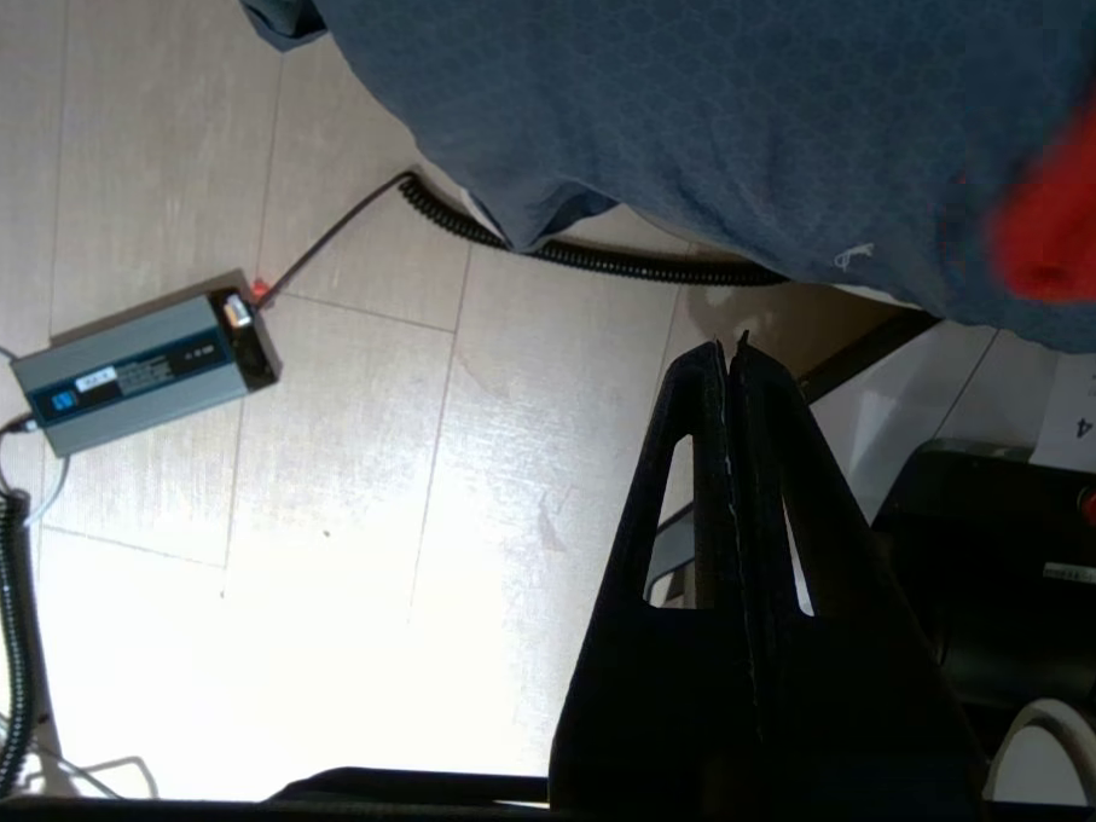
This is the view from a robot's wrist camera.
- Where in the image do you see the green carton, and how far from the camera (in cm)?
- No green carton in view, so I can't say.
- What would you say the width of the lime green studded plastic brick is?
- There isn't a lime green studded plastic brick in this view.
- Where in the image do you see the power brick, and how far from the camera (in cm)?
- (143, 370), 75.8 centimeters
